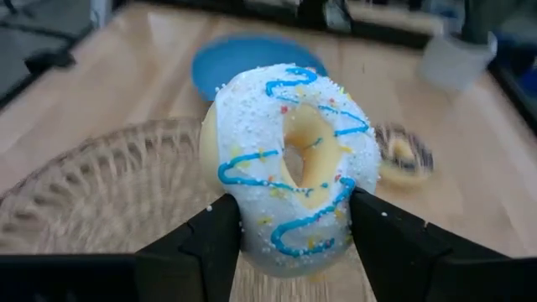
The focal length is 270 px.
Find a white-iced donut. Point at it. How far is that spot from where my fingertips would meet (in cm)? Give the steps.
Where the fingertips would meet: at (296, 198), depth ~ 10.9 cm
White-iced donut: at (280, 107), depth ~ 9.9 cm
Forward = object depth - fingertip depth = 9.9 - 10.9 = -1.0 cm
Right of the fingertips ~ -0.7 cm
Down from the fingertips ~ -3.5 cm
Total distance = sqrt(forward**2 + right**2 + down**2) = sqrt((-1.0)**2 + (-0.7)**2 + (-3.5)**2) = 3.7 cm
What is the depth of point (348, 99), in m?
0.113
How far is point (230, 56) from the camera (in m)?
0.413
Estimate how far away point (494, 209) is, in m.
0.310
